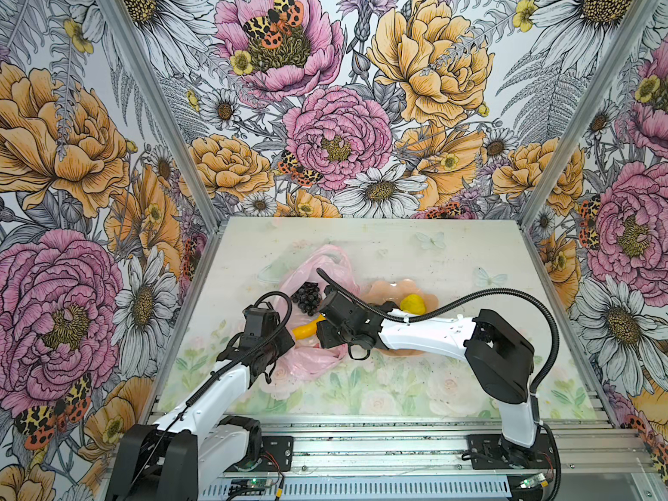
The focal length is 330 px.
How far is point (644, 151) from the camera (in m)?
0.762
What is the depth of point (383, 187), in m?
1.164
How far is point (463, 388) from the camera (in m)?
0.852
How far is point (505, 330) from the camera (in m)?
0.520
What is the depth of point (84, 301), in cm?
67.9
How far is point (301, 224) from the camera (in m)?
1.250
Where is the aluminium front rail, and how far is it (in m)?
(386, 445), 0.783 m
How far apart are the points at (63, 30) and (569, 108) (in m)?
1.224
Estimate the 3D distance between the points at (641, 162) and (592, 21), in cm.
35.9
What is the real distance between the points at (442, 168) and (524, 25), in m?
0.424
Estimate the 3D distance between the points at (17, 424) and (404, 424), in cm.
75.7
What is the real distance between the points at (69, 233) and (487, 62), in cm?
104.1
